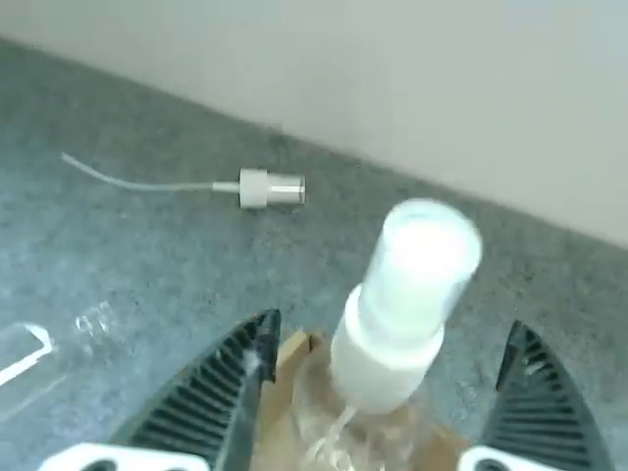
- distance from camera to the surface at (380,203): 11.6 in.
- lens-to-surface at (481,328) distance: 9.4 in.
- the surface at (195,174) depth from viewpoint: 12.0 in.
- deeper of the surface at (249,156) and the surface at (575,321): The surface at (249,156).
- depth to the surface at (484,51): 9.5 in.
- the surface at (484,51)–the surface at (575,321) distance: 6.1 in.
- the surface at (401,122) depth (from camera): 11.5 in.
